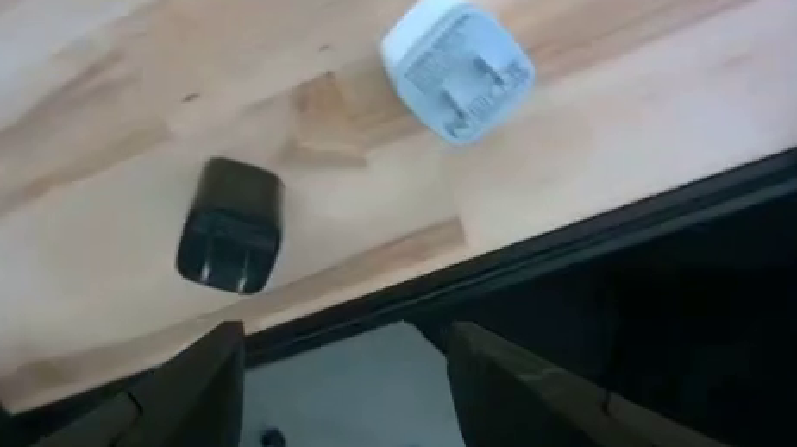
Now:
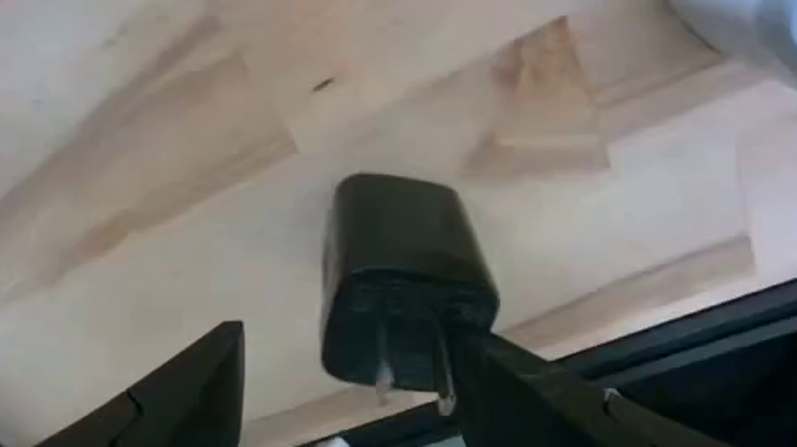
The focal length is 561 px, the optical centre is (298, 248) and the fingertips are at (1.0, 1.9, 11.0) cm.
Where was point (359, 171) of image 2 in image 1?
[213, 155]
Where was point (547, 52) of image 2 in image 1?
[323, 92]
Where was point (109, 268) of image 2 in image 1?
[40, 210]
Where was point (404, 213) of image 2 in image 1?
[241, 184]
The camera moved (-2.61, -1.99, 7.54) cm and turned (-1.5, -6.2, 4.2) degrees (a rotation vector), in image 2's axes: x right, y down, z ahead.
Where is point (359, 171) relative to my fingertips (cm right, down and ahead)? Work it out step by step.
Match in image 1: (213, 155)
Lens distortion: small
Corrected for the turn = (213, 155) rotated by (1.5, 6.2, -4.2) degrees = (267, 145)
Disparity in x = 267 - 359 = -92 px
Pixels from centre = 267 - 298 = -31 px
Depth = (focal length · move right - pixels from centre · move ahead) / disparity = (561 · (-2.61) - (-31) · 7.54) / (-92) = (-1464.21 - (-233.74)) / (-92) = -1230.47 / (-92) = 13.4 cm
Right of the camera = (x - centre x) · depth / focal length = (359 - 298) · 13.4 / 561 = 1.5 cm
Down from the camera = (y - centre y) · depth / focal length = (171 - 248) · 13.4 / 561 = -1.8 cm
From the fingertips = (right, down, depth) - fingertips = (1.5, -1.8, 13.4) - (1.0, 1.9, 11.0) = (0.5, -3.7, 2.4) cm
Is that point where the fingertips would close? no
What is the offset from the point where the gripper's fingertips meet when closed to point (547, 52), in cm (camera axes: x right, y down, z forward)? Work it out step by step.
Match in image 1: (323, 92)
Lens distortion: small
Corrected for the turn = (323, 92) rotated by (1.5, 6.2, -4.2) degrees = (372, 71)
Disparity in x = 372 - 547 = -175 px
Pixels from centre = 372 - 298 = 74 px
Depth = (focal length · move right - pixels from centre · move ahead) / disparity = (561 · (-2.61) - 74 · 7.54) / (-175) = (-1464.21 - 557.96) / (-175) = -2022.17 / (-175) = 11.6 cm
Right of the camera = (x - centre x) · depth / focal length = (547 - 298) · 11.6 / 561 = 5.1 cm
Down from the camera = (y - centre y) · depth / focal length = (52 - 248) · 11.6 / 561 = -4.1 cm
From the fingertips = (right, down, depth) - fingertips = (5.1, -4.1, 11.6) - (1.0, 1.9, 11.0) = (4.1, -6.0, 0.6) cm
Is that point where the fingertips would close? no
